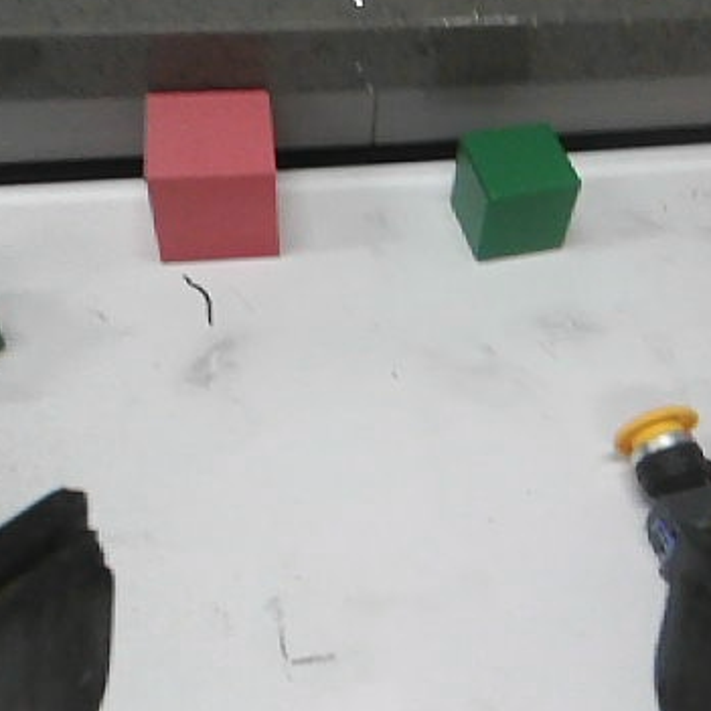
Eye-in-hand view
The real-world width of the pink cube seen at column 211, row 148 is close to 57 millimetres.
The pink cube seen at column 211, row 148 is at a depth of 465 millimetres.
The span of the pink cube seen at column 211, row 148 along its longest direction is 81 millimetres.
